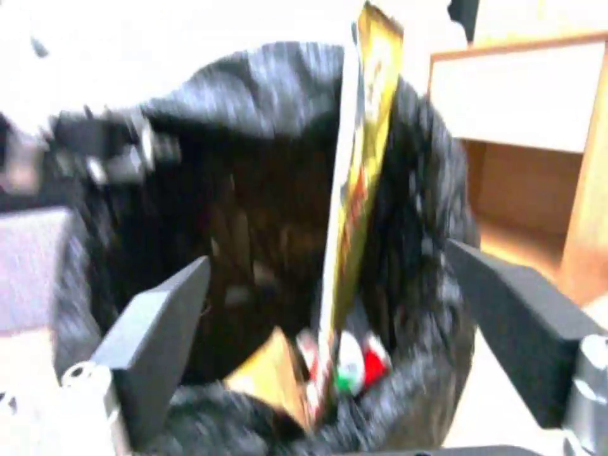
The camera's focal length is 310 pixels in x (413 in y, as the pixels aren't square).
Out of pixel (546, 250) and pixel (264, 109), which is closer in? Pixel (264, 109).
Determine the distance from pixel (175, 306) to pixel (510, 360). Use centimeters. Roughly is fine. Don't use digits. Ten centimetres.
Could you estimate how far pixel (510, 360) is from the camera? Use centimeters. Roughly is fine. Don't use digits. Nine centimetres.
What distance is pixel (175, 306) from the camera at? Use centimeters. Roughly is fine. Don't use digits. Ten centimetres.
Pixel (525, 171) is how far from pixel (264, 109)? Use centimeters. Roughly is fine. Don't use digits. Ninety-six centimetres.
For this image, is pixel (502, 294) less than 20 centimetres away from the camera? (yes/no) Yes.
is pixel (525, 171) further away than 64 centimetres from cam
(yes/no) Yes.
How much distance lies between pixel (502, 294) and pixel (546, 250), point to point? Use centimeters. Roughly is fine. Don't use digits. Eighty-seven centimetres.
